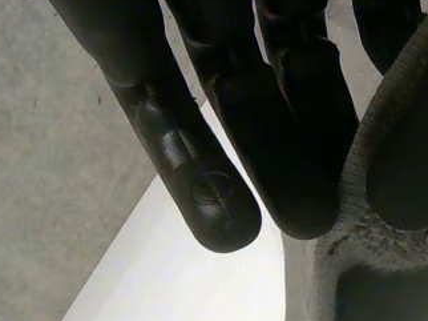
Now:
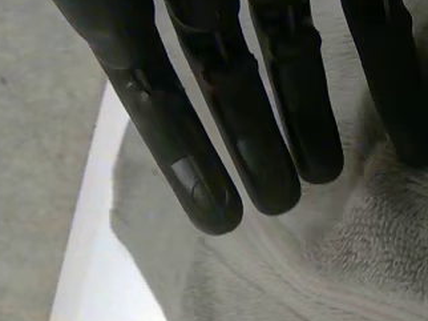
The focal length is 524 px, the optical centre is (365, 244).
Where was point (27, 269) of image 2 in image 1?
[54, 274]
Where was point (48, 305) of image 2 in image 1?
[60, 314]
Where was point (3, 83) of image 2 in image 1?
[98, 101]
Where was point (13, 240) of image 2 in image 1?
[53, 243]
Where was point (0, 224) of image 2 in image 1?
[46, 225]
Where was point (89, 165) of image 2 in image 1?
[147, 195]
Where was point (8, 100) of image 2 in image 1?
[97, 117]
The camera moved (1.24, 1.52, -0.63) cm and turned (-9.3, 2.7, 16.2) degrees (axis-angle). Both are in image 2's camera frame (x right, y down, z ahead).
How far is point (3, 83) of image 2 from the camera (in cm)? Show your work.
In image 1: (98, 101)
Lens distortion: too large to triangulate
Depth ≈ 57.6 cm
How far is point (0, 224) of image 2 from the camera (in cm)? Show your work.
In image 1: (46, 225)
Lens distortion: too large to triangulate
Depth ≈ 60.9 cm
